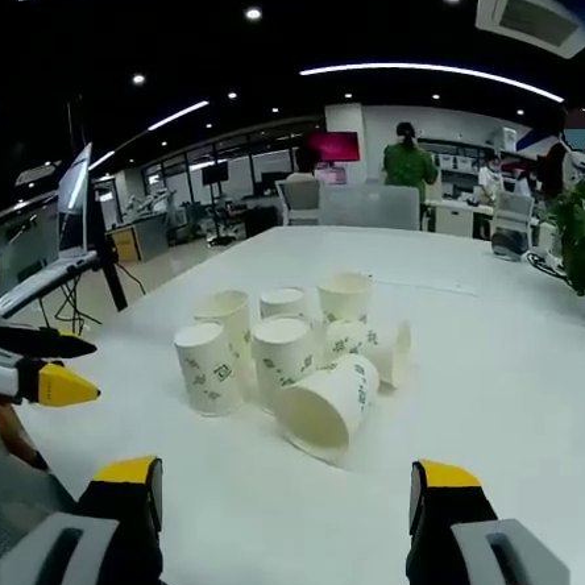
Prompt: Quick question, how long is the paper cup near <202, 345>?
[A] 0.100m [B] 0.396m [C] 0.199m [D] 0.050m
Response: [A] 0.100m

